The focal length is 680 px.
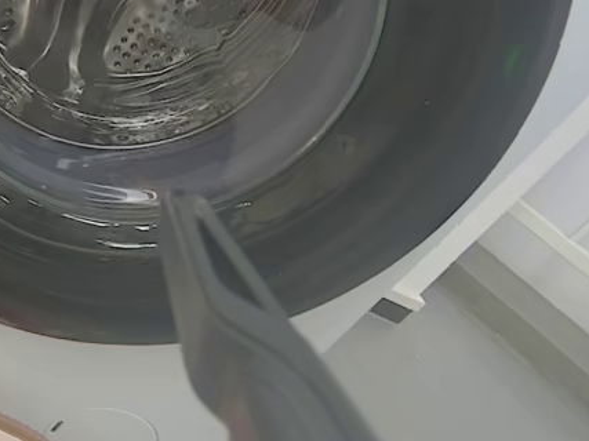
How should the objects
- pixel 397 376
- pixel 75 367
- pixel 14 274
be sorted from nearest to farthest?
pixel 14 274 → pixel 75 367 → pixel 397 376

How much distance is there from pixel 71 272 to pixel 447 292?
1510 mm

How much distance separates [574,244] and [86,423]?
1.521 m

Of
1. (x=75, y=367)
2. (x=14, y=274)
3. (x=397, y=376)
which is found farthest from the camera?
(x=397, y=376)

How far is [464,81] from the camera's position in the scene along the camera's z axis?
1.559ft

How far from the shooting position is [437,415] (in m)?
1.376

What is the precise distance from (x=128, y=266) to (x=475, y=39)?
0.894ft

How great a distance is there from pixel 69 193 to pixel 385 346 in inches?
41.32

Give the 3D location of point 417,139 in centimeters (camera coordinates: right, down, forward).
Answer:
(7.7, -5.4, 49.6)

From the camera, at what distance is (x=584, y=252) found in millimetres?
1903

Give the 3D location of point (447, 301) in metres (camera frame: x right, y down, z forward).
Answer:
(0.345, 0.191, 1.853)

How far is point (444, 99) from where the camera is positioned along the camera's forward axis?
18.96 inches

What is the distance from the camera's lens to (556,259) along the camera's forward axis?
1.935m

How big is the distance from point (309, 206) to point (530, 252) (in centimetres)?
153.2

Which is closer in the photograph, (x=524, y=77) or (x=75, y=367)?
(x=524, y=77)

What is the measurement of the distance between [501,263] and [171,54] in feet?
5.266

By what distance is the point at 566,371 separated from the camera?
1.914 meters

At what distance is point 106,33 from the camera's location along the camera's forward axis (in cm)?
47.5

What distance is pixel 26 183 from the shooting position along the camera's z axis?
0.482m

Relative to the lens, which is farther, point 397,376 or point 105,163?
point 397,376

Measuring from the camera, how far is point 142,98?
1.692 ft

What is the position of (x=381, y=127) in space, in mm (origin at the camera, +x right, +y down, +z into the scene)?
(55, -63, 494)
